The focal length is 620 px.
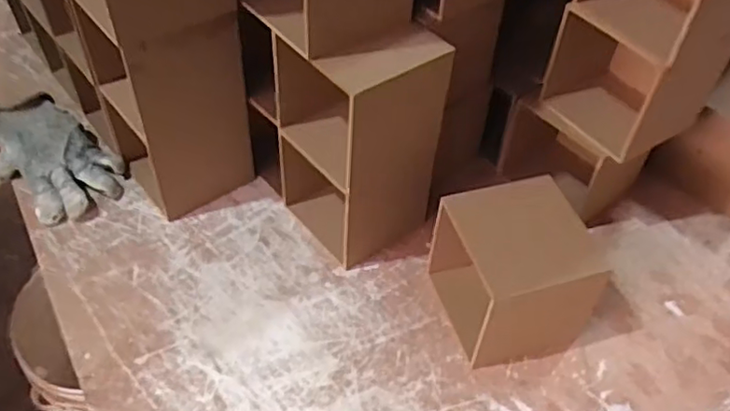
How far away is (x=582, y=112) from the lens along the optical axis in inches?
26.07

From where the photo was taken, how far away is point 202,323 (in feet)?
1.899

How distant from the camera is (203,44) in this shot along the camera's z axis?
1.830ft

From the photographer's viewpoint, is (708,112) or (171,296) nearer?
(171,296)

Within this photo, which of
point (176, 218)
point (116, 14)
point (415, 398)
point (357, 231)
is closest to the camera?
point (116, 14)

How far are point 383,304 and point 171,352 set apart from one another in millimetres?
199

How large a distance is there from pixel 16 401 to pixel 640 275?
4.137 feet

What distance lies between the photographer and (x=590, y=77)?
0.670 meters

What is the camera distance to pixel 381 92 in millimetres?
484

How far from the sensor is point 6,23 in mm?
924

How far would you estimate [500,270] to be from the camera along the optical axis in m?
0.501

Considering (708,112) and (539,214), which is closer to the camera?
(539,214)

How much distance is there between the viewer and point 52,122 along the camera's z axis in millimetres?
711

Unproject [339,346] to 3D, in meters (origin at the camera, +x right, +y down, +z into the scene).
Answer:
(-0.023, 0.128, 0.569)

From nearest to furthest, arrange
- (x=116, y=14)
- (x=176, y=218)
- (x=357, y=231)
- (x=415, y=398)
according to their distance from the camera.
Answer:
1. (x=116, y=14)
2. (x=415, y=398)
3. (x=357, y=231)
4. (x=176, y=218)

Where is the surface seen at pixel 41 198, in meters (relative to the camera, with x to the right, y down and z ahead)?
(-0.341, -0.007, 0.657)

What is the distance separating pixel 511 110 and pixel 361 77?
244mm

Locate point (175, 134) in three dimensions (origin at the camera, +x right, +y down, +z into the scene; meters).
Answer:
(-0.182, -0.068, 0.596)

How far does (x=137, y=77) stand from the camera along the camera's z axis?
528 mm

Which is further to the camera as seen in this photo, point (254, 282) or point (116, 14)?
point (254, 282)

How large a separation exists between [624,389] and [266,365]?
31.7 centimetres

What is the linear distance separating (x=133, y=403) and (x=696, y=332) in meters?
0.519

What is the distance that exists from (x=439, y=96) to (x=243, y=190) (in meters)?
0.264
